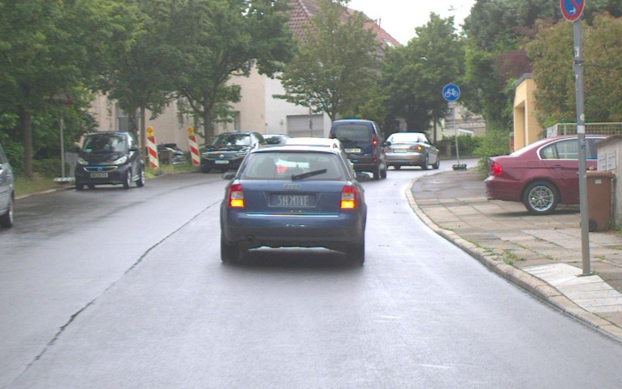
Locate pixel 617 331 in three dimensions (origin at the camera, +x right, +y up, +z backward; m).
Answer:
(2.47, -1.09, -14.76)

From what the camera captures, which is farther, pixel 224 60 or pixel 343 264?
pixel 224 60

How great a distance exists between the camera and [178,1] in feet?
204

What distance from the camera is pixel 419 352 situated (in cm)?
1305

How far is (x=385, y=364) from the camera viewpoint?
1213 cm

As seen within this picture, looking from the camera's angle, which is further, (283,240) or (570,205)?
(570,205)

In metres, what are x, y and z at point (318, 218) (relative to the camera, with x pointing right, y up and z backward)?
(0.08, -0.27, -20.65)

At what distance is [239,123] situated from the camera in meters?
77.4

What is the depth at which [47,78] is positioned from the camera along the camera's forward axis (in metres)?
48.9

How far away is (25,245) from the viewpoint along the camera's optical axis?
86.4ft

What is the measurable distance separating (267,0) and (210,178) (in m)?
9.68

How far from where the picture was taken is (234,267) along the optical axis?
21.3 meters

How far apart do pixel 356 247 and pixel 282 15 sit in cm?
5087

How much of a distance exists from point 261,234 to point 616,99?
16835 millimetres

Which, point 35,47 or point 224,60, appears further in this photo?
point 224,60

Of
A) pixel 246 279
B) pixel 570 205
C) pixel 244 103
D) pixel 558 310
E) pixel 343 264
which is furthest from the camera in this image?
pixel 244 103

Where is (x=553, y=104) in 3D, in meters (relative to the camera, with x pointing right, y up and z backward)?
(5.13, 1.88, -38.79)

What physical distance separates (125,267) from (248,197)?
1672mm

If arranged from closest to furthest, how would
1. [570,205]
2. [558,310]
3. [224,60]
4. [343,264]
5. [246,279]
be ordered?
1. [558,310]
2. [246,279]
3. [343,264]
4. [570,205]
5. [224,60]

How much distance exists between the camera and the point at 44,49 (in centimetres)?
4715

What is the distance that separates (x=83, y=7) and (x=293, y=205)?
30274mm

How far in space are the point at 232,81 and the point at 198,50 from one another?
30.9 feet

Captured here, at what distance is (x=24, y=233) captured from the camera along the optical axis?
29.0 m
